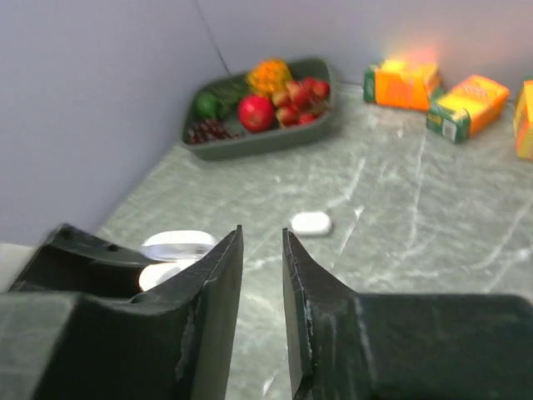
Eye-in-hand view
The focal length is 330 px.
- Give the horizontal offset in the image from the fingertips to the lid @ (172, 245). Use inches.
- left 2.4 inches
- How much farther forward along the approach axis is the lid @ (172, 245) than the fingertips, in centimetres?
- 3.3 centimetres
